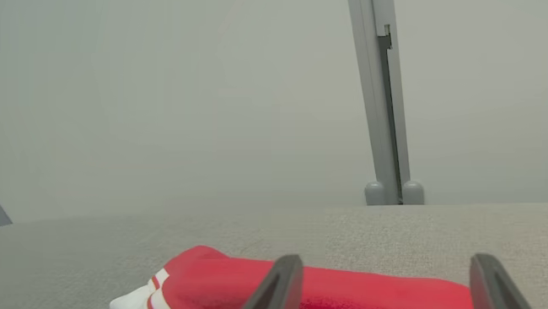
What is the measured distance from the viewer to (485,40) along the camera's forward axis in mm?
594

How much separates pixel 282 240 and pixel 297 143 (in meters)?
0.405

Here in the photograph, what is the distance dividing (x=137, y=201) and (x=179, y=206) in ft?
0.346

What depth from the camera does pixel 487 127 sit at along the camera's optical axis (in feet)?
2.096

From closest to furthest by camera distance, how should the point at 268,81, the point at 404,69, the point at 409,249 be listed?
the point at 409,249 → the point at 404,69 → the point at 268,81

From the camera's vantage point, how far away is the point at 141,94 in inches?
34.82

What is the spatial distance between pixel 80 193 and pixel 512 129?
0.937m

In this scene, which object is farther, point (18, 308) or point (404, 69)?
point (404, 69)

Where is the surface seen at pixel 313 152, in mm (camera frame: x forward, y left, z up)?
(792, -71, 4)

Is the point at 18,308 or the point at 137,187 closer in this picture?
the point at 18,308

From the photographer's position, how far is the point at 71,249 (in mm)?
508

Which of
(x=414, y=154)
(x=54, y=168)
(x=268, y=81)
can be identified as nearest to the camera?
(x=414, y=154)

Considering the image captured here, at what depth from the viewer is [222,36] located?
2.523 feet

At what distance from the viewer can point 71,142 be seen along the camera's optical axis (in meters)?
1.009

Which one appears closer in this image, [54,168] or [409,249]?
[409,249]

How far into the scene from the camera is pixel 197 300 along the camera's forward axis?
0.245 m

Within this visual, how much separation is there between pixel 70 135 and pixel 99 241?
21.67 inches

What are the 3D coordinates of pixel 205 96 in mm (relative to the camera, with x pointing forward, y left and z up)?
(832, 118, 99)

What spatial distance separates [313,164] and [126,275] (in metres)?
0.453

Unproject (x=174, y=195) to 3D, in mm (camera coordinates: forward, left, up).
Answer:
(968, 210, -92)

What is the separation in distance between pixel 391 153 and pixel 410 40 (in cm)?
19.5

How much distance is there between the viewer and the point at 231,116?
0.828 metres

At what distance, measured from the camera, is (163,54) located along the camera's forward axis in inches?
32.58
